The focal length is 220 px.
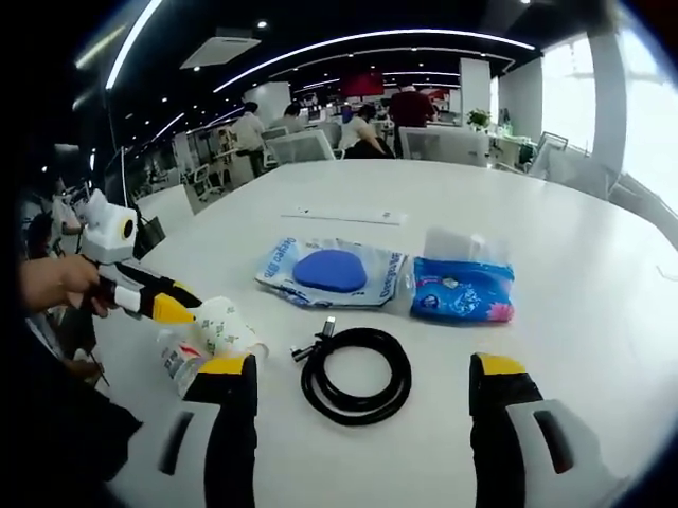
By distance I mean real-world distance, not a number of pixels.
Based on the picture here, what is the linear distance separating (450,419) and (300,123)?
3634 mm

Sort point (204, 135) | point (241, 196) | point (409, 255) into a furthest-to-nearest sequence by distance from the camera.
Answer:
point (204, 135) > point (241, 196) > point (409, 255)

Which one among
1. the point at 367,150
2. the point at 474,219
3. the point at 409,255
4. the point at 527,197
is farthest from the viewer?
the point at 367,150

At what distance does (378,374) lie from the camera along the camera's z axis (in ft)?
0.70

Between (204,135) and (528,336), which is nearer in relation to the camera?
(528,336)

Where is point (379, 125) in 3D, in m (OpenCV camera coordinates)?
(0.345, -2.110, 3.088)

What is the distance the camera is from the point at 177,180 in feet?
6.41

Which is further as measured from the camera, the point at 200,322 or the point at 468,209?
the point at 468,209

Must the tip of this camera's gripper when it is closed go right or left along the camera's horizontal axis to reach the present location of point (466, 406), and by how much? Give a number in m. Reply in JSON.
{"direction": "right", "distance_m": 0.096}

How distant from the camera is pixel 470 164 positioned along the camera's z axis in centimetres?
96.7

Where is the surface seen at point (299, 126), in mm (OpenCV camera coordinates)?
(-871, -1970, 2837)

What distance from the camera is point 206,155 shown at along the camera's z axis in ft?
13.21

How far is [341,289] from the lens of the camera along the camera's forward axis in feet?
1.01

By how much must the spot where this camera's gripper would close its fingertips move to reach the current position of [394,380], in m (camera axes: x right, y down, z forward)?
(0.025, 0.065, 0.070)

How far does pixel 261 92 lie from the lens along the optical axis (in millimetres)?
3804

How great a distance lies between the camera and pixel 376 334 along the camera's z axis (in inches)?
9.43

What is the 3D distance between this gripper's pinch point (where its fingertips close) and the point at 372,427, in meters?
0.11

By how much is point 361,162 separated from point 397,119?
2057mm

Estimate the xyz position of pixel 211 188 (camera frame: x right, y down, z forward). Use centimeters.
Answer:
(-313.3, -149.7, 388.4)

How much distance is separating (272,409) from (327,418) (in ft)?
0.20

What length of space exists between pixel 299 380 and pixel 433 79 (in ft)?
19.59

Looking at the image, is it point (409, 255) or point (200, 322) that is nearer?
point (200, 322)

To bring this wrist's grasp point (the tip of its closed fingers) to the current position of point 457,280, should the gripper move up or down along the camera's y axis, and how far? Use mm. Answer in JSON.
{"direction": "up", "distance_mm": 27}

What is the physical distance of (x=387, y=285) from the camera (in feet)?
0.97

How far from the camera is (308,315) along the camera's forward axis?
28.6 centimetres

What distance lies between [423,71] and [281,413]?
605.1cm

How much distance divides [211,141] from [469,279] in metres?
5.99
